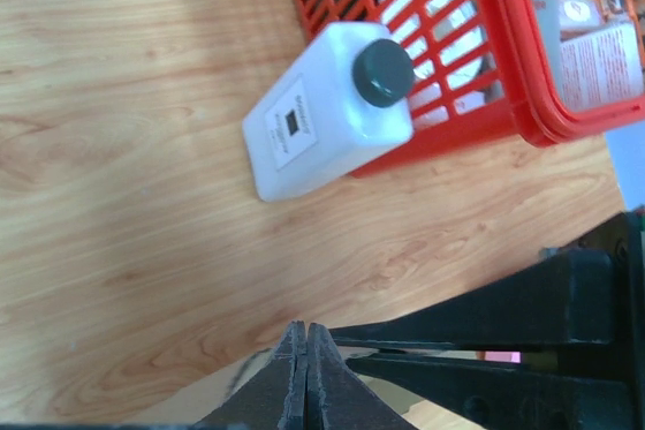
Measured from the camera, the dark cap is 274 mm away.
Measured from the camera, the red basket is 254 mm away.
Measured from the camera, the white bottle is 302 mm away.
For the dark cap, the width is 34 mm.
